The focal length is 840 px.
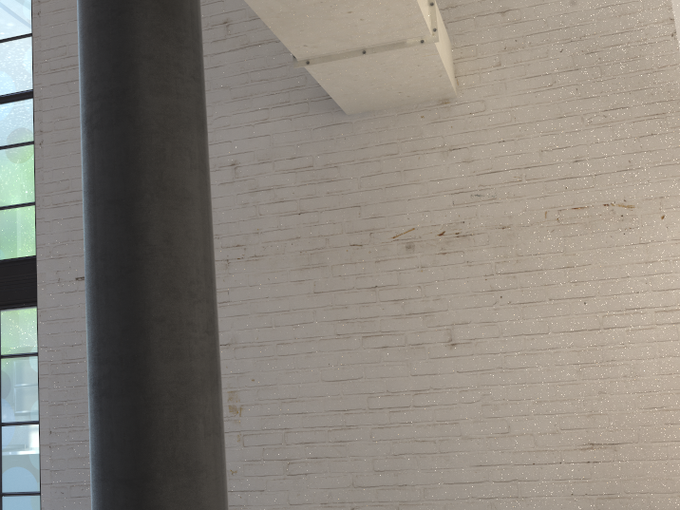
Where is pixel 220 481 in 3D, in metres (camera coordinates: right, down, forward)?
(-0.46, 0.87, 3.25)

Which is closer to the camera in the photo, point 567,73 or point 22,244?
point 567,73

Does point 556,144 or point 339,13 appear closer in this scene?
point 339,13

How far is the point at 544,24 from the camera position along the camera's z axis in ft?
14.2

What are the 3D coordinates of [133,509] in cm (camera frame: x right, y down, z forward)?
(-75, 92, 306)

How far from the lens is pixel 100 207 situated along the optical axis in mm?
3249

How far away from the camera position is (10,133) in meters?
5.45

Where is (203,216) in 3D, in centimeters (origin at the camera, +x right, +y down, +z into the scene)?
(-55, -16, 337)

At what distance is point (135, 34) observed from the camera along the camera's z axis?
10.8ft

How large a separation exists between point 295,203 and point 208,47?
1087 mm

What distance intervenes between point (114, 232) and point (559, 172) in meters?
2.22

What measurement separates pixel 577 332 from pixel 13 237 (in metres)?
3.51

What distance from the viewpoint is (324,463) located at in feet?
14.3

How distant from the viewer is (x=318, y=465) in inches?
171

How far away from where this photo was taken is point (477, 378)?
4.20 metres

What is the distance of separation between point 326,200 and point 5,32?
272 cm

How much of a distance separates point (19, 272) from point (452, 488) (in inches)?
117

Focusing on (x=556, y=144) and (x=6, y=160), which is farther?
(x=6, y=160)

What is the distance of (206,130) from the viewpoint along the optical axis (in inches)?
138

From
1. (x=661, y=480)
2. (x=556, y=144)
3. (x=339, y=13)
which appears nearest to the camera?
(x=339, y=13)

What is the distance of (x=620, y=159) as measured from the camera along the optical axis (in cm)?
415

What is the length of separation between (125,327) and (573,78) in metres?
2.54

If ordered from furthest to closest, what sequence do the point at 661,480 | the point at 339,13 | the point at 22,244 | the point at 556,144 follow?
the point at 22,244 > the point at 556,144 > the point at 661,480 > the point at 339,13
